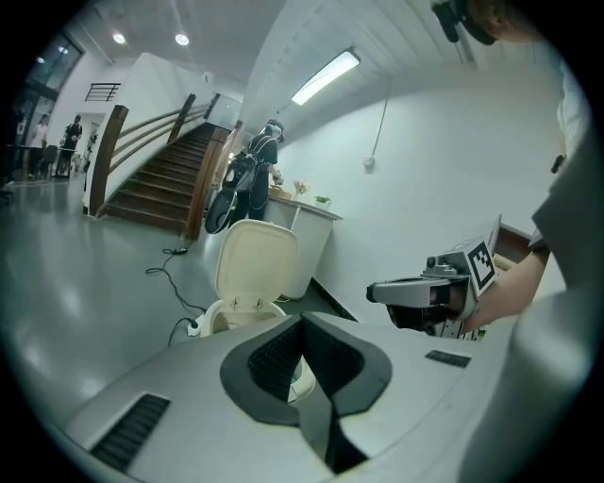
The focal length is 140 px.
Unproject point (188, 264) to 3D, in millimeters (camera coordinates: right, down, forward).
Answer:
(-982, 200, 1024)

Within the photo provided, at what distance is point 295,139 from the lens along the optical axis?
2.833 meters

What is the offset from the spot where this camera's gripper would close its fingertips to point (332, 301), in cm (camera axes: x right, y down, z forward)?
(26.9, 50.8, 114.9)

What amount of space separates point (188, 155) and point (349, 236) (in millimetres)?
3419

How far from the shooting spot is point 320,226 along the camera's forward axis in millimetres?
1064

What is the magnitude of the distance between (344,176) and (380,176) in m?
0.437

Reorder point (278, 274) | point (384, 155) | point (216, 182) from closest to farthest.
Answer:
point (278, 274)
point (384, 155)
point (216, 182)

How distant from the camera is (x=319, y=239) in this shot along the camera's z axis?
110.4cm

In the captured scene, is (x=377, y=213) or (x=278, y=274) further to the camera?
(x=377, y=213)

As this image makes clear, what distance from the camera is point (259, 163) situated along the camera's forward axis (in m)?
1.201

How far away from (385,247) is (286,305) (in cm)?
88.5

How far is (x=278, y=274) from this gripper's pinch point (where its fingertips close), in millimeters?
297

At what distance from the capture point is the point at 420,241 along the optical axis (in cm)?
77.9

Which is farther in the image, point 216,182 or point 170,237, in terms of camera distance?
point 216,182

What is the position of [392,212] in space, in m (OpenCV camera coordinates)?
(0.676, -0.218, 0.972)

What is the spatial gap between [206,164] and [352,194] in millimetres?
1597

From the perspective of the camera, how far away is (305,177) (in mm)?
2122

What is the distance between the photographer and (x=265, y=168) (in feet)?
4.076

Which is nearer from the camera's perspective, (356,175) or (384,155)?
(384,155)

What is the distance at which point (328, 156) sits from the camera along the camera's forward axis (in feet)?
5.675

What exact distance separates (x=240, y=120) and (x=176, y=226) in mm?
3245

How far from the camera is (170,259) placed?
37.54 inches

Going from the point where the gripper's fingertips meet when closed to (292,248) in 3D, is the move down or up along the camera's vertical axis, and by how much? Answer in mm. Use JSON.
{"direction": "up", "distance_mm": 34}

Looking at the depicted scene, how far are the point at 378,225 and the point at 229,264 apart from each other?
3.541ft

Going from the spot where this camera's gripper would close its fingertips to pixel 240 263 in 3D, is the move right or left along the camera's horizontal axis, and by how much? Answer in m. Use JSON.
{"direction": "left", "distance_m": 0.165}

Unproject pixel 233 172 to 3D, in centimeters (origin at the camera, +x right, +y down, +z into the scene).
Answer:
(-65.8, -65.9, 120.2)

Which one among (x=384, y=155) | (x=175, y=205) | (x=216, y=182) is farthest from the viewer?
(x=216, y=182)
